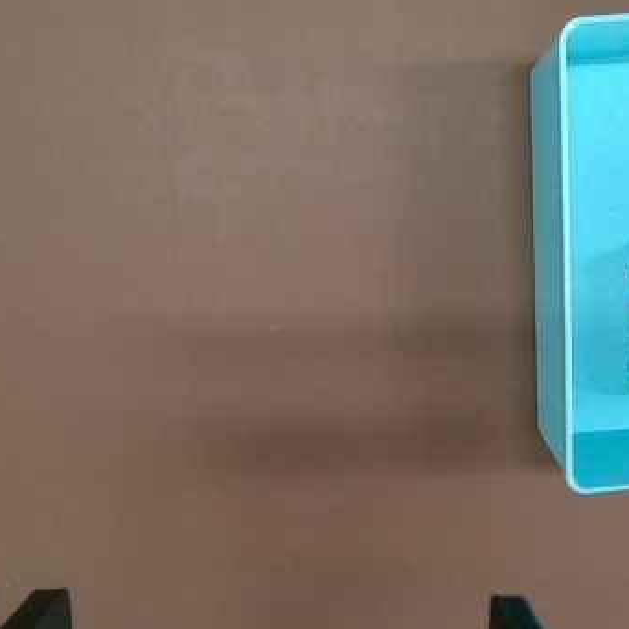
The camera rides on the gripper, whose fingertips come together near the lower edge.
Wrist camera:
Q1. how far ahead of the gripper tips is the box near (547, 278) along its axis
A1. 386 mm

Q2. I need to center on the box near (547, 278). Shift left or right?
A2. right

